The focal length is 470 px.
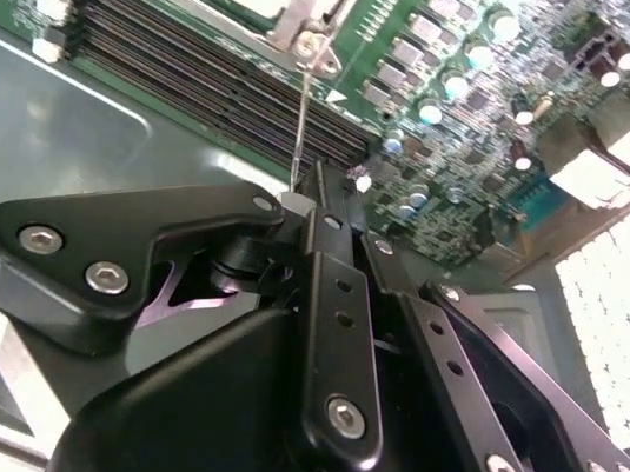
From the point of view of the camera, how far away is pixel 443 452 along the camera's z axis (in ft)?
0.23

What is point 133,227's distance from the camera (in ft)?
0.27

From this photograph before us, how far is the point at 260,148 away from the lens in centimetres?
22.0

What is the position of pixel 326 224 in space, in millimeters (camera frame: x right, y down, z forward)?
(3, -3, 119)

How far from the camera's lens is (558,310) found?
0.18 metres

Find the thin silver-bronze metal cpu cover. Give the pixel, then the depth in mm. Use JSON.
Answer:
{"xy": [287, 22], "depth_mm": 173}

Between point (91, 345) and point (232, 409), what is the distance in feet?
0.08

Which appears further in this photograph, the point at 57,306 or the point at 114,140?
the point at 114,140

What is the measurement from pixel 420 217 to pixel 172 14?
14.7 cm

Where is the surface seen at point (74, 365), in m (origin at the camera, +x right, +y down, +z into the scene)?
(-0.036, 0.019, 0.067)

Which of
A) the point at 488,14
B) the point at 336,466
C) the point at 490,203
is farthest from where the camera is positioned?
the point at 490,203

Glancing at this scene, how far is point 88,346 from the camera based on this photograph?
0.07m

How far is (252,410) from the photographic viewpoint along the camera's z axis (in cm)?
6.7

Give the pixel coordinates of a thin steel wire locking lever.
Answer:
(303, 115)

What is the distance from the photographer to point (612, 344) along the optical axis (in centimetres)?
15.7

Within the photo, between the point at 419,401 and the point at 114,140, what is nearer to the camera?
the point at 419,401

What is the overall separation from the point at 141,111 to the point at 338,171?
112mm

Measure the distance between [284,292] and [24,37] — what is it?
0.19m

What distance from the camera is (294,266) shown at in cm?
10.4
